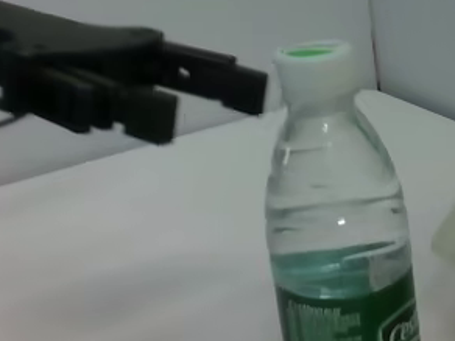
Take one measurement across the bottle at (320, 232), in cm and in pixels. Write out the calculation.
Physical span ≈ 5.9 cm
Edges: (266, 239), (407, 223)
Span in pixels = √((407 − 266)² + (239 − 223)²) = 142 px
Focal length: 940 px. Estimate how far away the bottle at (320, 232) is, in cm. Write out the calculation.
Distance from the camera = focal length × physical span ÷ span in pixels = 940 × 5.9 ÷ 142 = 39.1 cm
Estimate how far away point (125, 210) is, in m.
0.714
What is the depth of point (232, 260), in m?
0.608
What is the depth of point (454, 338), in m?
0.489
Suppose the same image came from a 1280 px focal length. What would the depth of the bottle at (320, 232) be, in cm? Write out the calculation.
Distance from the camera = focal length × physical span ÷ span in pixels = 1280 × 5.9 ÷ 142 = 53.2 cm
